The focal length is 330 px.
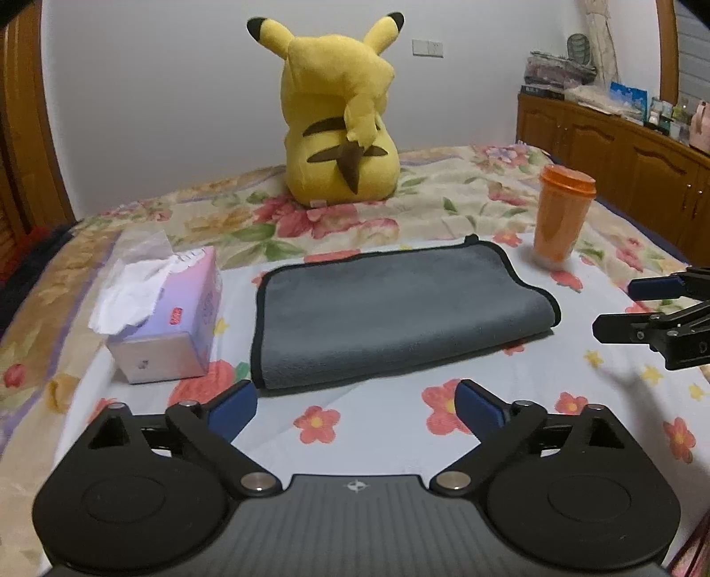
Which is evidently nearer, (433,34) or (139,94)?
(139,94)

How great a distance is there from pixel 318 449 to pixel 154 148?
166.4 cm

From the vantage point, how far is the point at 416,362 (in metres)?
0.279

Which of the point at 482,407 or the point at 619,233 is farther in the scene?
the point at 619,233

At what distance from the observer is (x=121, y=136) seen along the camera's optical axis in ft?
3.751

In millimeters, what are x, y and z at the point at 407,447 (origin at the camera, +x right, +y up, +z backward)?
(35, -101, -223)

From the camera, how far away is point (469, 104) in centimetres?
150.1

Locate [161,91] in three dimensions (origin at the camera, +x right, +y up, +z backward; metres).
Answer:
(-0.923, 1.010, -1.087)

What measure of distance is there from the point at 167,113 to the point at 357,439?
165.1 centimetres

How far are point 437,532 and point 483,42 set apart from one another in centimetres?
202.6

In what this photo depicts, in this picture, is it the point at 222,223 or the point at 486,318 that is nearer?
the point at 486,318

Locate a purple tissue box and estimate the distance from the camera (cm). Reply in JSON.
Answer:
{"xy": [168, 320], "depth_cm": 25.1}

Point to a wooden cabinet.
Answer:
[621, 147]

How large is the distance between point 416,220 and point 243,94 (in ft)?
4.061

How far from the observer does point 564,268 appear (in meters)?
0.405

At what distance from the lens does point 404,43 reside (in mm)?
1236

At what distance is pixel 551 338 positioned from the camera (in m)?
0.302

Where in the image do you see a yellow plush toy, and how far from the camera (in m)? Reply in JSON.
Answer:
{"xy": [341, 129], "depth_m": 0.550}

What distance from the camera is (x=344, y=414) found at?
248mm

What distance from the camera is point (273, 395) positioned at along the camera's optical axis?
0.860 feet
